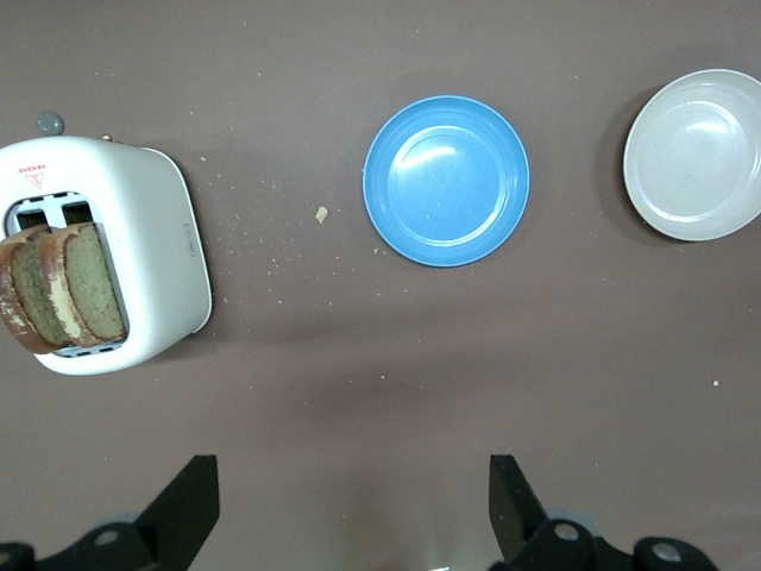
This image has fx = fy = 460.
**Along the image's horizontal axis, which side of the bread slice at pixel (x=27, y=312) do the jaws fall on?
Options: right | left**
right

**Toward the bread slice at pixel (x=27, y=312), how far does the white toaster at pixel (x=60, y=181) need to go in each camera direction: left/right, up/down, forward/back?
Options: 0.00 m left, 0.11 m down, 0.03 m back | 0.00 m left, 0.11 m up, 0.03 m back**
0.00 m left, 0.11 m down, 0.03 m back

